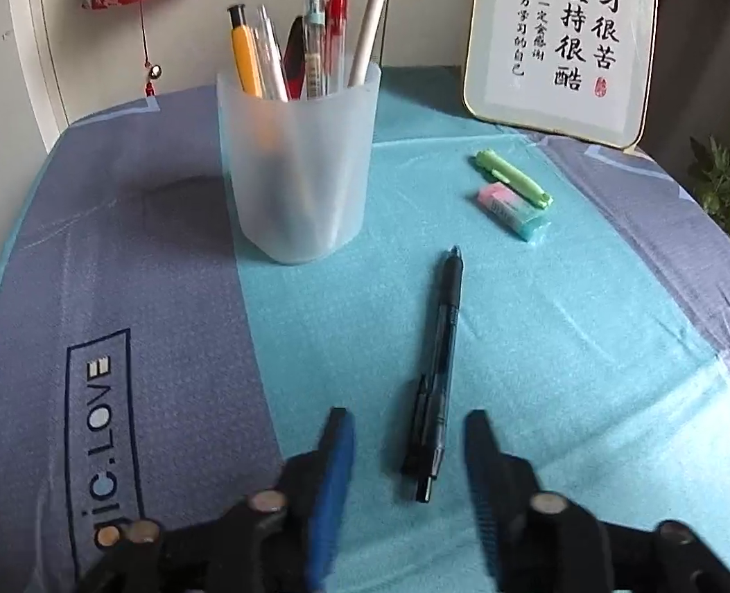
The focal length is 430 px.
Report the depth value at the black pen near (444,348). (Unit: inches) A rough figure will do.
About 8 in
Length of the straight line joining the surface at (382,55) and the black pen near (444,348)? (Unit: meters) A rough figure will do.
About 0.59 m
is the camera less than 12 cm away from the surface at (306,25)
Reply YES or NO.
NO
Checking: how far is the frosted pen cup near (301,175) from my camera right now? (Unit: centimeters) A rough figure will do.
About 19 cm
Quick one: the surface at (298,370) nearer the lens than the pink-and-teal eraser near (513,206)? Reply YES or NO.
YES
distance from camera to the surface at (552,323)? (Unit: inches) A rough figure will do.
About 8 in
